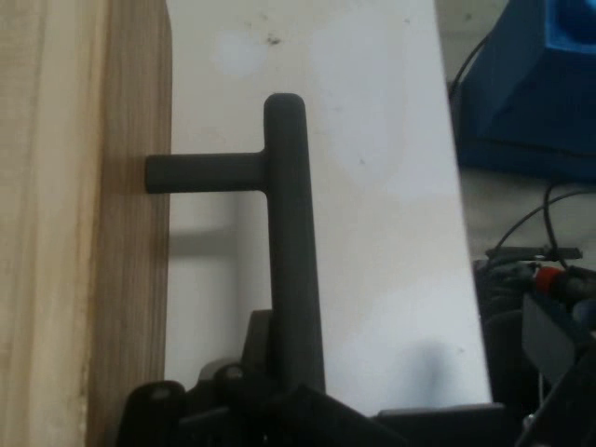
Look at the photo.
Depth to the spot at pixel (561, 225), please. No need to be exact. Close to 33 inches.
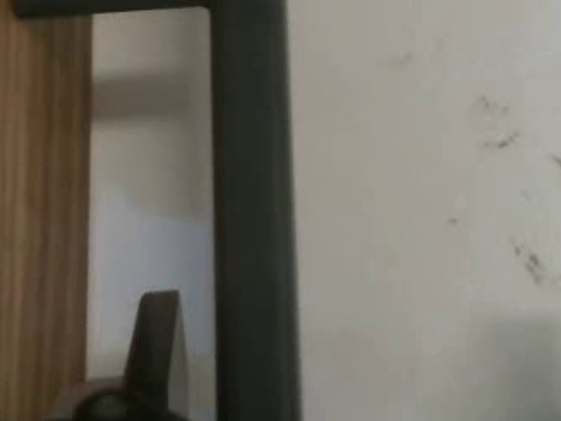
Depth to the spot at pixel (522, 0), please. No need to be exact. Close to 10 inches.
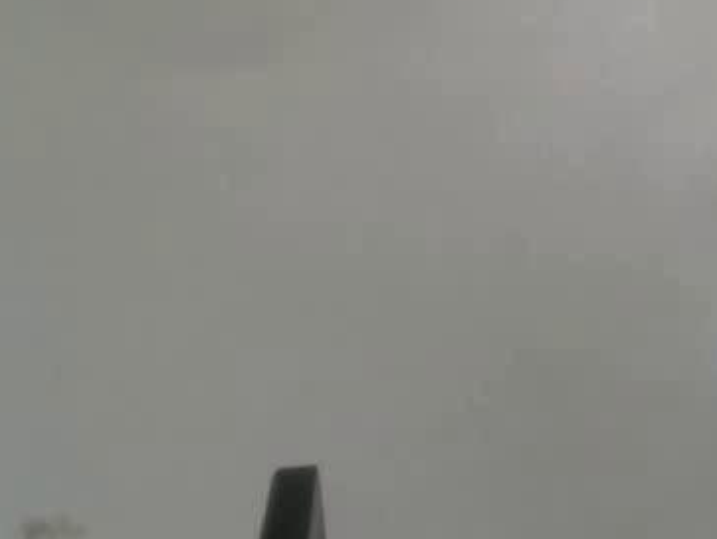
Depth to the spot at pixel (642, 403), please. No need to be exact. Close to 14 inches.
